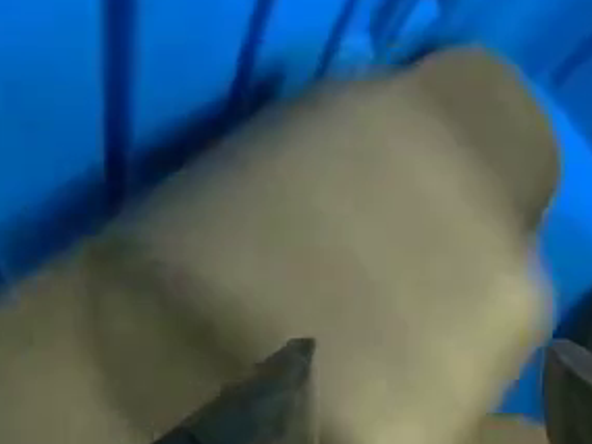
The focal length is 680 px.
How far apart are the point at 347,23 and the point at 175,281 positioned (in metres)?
0.08

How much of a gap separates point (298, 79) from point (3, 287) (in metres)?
0.09

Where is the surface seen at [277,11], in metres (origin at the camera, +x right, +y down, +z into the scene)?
(-0.003, -0.043, 0.144)

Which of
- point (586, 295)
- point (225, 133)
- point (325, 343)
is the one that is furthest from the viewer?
point (586, 295)

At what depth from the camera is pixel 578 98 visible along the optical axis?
0.925 ft

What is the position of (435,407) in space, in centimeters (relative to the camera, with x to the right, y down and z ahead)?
(2.9, 3.9, 13.7)

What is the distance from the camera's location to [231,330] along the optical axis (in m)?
0.13

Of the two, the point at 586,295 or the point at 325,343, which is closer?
the point at 325,343

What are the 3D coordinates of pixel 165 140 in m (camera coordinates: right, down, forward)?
(-0.028, -0.018, 0.156)

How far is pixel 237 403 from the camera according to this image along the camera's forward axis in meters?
0.08

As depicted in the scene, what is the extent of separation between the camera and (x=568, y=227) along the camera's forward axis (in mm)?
267

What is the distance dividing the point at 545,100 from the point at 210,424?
0.848 ft

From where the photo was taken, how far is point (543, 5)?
255 mm

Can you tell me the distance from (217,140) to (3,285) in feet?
0.20

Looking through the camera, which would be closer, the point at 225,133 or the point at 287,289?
the point at 287,289

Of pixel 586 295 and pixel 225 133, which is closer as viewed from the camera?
pixel 225 133

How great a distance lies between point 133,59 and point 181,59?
0.01 meters

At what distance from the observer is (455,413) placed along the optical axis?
0.14m

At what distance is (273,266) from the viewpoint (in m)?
0.14

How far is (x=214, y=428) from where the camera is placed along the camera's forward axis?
0.247ft

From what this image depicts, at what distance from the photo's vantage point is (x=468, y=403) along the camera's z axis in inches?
5.62

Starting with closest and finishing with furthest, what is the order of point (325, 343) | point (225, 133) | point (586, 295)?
point (325, 343) < point (225, 133) < point (586, 295)

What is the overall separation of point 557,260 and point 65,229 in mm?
185
